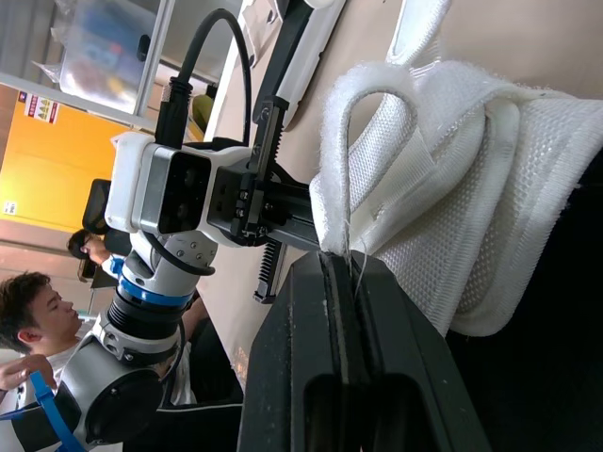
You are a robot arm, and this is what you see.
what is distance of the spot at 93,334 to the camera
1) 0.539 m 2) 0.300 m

2

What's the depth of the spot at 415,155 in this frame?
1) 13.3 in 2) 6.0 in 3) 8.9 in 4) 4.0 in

4

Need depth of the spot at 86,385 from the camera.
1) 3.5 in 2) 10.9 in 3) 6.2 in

2

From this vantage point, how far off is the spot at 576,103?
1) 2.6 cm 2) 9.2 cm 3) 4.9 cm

2

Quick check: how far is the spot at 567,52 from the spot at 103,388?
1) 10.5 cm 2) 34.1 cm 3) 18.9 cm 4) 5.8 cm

2

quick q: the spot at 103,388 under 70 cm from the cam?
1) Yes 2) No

1

